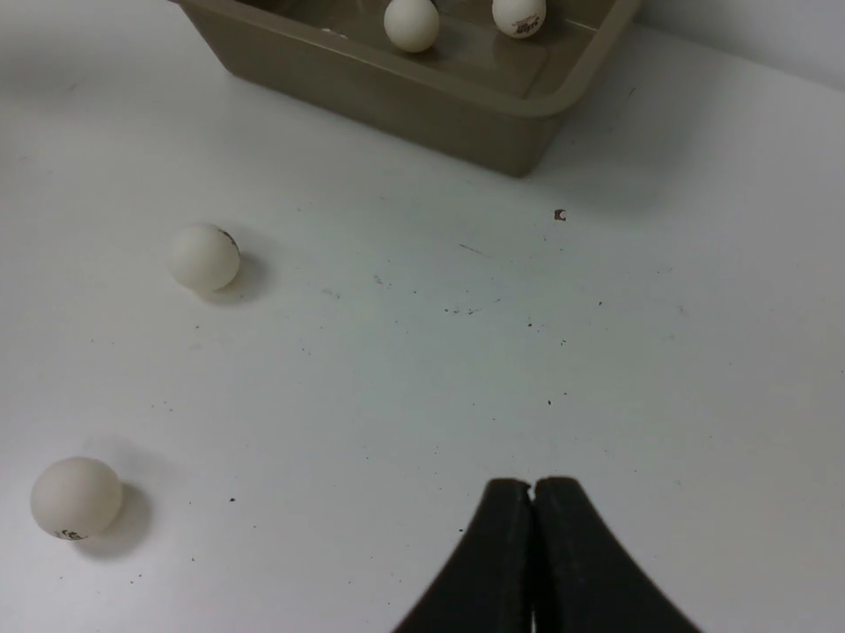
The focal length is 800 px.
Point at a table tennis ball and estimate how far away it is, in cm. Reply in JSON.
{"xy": [76, 493], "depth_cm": 39.1}
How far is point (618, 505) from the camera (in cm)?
43.0
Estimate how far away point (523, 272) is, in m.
0.505
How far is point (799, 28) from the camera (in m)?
0.586
